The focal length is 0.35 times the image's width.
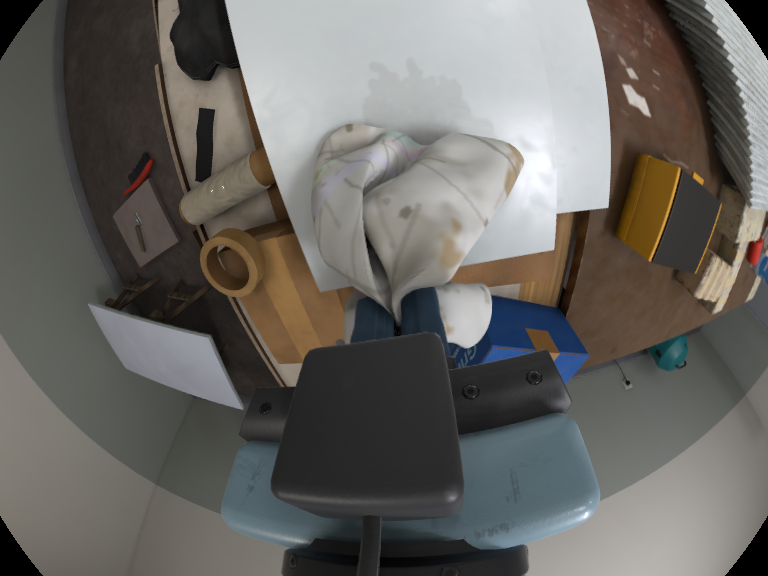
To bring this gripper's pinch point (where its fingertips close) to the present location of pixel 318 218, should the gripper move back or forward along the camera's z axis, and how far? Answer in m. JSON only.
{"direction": "back", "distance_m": 0.024}

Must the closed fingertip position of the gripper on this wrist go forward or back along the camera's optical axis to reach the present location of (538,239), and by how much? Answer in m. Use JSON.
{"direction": "forward", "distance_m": 0.045}

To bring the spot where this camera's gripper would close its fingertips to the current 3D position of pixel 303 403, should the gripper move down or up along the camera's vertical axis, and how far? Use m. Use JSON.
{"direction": "down", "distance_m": 0.025}

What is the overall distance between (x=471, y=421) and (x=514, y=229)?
0.186m

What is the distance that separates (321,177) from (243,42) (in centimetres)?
13.7

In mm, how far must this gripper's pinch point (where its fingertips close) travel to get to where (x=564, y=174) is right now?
264

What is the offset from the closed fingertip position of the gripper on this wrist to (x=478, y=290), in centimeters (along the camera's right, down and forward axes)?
(5.7, 0.5, 2.3)

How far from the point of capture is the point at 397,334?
13.5cm

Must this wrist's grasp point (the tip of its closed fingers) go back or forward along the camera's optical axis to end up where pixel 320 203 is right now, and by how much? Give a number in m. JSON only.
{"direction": "back", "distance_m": 0.024}

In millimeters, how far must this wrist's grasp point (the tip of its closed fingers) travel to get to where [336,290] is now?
196

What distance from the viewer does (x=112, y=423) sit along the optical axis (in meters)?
1.020

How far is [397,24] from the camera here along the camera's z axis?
118 millimetres

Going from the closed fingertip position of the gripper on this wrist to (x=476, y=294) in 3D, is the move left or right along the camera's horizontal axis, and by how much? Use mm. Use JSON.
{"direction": "right", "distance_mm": 53}

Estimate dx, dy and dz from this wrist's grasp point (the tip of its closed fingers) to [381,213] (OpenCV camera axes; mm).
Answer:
(-11, -28, -49)

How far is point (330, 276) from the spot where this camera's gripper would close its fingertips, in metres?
0.092

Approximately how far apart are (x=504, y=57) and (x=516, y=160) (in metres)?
0.092

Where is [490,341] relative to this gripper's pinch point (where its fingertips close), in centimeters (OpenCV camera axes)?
(13.1, 7.4, 17.4)

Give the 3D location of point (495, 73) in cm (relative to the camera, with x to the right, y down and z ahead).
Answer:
(7.7, -14.9, 13.3)

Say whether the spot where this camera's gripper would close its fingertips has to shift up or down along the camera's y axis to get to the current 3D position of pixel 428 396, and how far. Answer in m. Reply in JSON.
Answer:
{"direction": "down", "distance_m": 0.021}

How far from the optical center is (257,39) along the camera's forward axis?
0.390 ft
